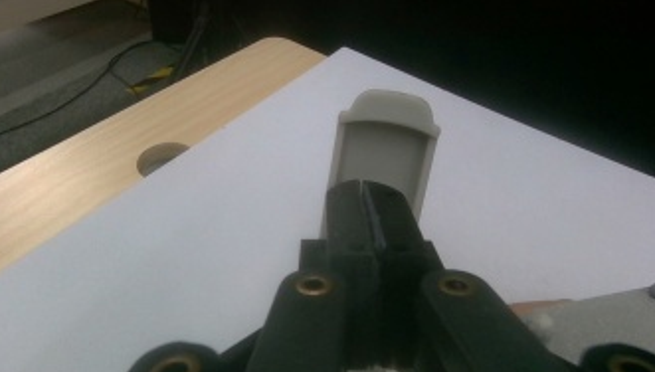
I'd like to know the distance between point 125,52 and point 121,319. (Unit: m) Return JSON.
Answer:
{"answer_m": 1.675}
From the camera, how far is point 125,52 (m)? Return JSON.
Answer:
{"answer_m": 1.656}
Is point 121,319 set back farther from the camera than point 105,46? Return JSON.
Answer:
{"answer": false}
